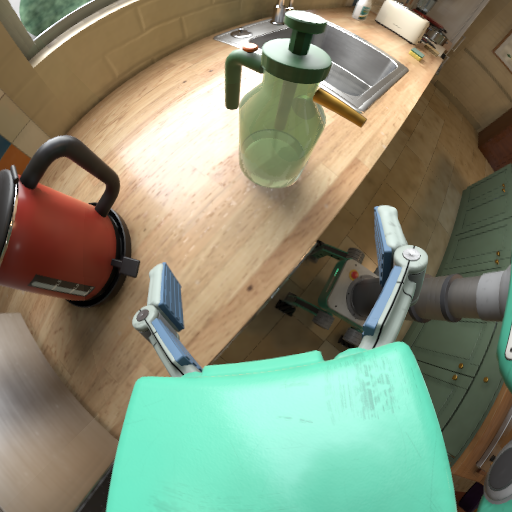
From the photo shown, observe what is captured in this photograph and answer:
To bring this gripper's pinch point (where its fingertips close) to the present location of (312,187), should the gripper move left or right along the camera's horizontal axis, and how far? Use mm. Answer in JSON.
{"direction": "right", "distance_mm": 89}

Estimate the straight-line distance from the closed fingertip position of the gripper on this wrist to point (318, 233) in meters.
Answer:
0.237

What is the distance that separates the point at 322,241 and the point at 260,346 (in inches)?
28.31

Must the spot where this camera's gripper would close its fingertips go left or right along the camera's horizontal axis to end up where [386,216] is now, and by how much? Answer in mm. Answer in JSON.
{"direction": "right", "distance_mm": 58}

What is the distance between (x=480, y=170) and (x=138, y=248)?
3528 mm

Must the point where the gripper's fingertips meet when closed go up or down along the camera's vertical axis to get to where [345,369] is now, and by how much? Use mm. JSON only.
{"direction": "down", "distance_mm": 26}

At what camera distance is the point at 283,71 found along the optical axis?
145mm

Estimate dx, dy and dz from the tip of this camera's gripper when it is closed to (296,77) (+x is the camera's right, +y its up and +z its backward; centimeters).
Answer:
(2.9, 15.5, -2.2)

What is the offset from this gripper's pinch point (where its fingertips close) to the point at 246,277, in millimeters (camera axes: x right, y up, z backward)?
(-21, -35, -197)

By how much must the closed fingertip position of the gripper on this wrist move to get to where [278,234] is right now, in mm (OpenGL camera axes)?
(27, 30, -211)

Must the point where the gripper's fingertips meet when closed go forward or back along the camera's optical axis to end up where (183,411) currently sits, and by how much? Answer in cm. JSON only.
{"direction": "back", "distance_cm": 8.8}

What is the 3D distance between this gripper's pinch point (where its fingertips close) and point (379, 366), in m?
0.097

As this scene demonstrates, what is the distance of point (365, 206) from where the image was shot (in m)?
1.356

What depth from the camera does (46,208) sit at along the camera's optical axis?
0.152 metres

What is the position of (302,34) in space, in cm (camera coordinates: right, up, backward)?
(4.0, 18.8, -11.6)

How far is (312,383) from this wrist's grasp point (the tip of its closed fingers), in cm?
9.4

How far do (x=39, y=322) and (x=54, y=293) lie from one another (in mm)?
221

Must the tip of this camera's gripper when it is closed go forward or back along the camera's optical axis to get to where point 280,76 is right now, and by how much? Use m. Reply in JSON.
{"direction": "forward", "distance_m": 0.025}

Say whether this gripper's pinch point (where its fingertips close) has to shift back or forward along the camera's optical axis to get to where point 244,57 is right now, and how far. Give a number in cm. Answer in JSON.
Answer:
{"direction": "forward", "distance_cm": 4.8}

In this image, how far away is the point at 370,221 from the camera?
1341 millimetres
